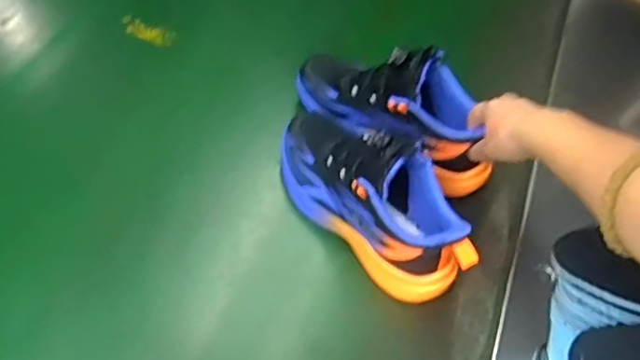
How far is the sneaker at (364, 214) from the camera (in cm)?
57.7
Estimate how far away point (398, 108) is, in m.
0.60
